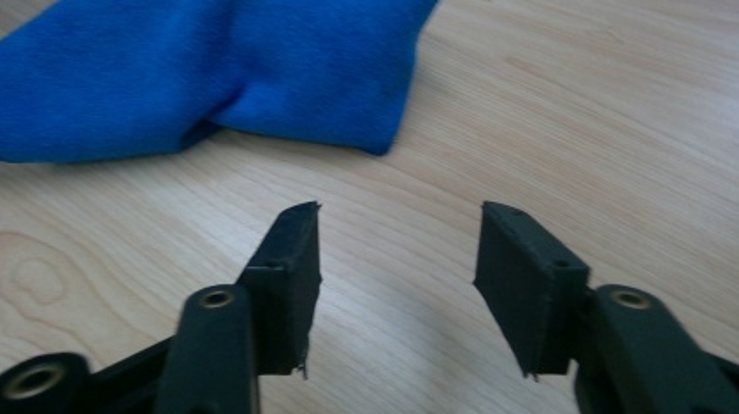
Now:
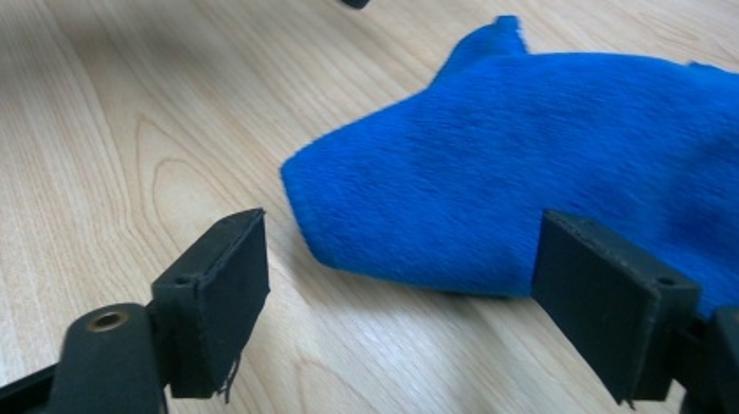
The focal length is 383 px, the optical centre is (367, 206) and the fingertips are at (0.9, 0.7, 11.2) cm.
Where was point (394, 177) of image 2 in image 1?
[25, 79]
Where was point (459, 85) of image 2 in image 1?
[58, 4]
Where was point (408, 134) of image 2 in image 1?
[26, 45]
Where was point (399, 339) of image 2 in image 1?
[82, 203]
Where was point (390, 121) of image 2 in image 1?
[11, 40]
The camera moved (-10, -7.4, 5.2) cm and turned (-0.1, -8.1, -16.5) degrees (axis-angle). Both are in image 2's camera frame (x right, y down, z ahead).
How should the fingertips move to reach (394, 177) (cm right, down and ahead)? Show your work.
In image 1: (25, 79)
Lens distortion: small
Corrected for the turn = (25, 79) rotated by (0.1, 8.1, 16.5) degrees = (154, 15)
Disparity in x = 154 - 394 = -240 px
Pixels from centre = 154 - 367 = -213 px
Depth = (focal length · move right - pixels from centre · move ahead) / disparity = (383 · (-10) - (-213) · 5.2) / (-240) = (-3830 - (-1107.6)) / (-240) = -2722.4 / (-240) = 11.3 cm
Right of the camera = (x - centre x) · depth / focal length = (394 - 367) · 11.3 / 383 = 0.8 cm
Down from the camera = (y - centre y) · depth / focal length = (177 - 206) · 11.3 / 383 = -0.9 cm
From the fingertips = (right, down, depth) - fingertips = (0.8, -0.9, 11.3) - (0.9, 0.7, 11.2) = (-0.1, -1.6, 0.1) cm
Between the fingers? maybe
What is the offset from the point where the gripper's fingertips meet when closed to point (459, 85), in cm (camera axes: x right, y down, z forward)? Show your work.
In image 1: (58, 4)
Lens distortion: small
Corrected for the turn = (58, 4) rotated by (0.1, 8.1, 16.5) degrees = (199, -45)
Disparity in x = 199 - 459 = -260 px
Pixels from centre = 199 - 367 = -168 px
Depth = (focal length · move right - pixels from centre · move ahead) / disparity = (383 · (-10) - (-168) · 5.2) / (-260) = (-3830 - (-873.6)) / (-260) = -2956.4 / (-260) = 11.4 cm
Right of the camera = (x - centre x) · depth / focal length = (459 - 367) · 11.4 / 383 = 2.7 cm
Down from the camera = (y - centre y) · depth / focal length = (85 - 206) · 11.4 / 383 = -3.6 cm
From the fingertips = (right, down, depth) - fingertips = (2.7, -3.6, 11.4) - (0.9, 0.7, 11.2) = (1.8, -4.3, 0.2) cm
Between the fingers? no
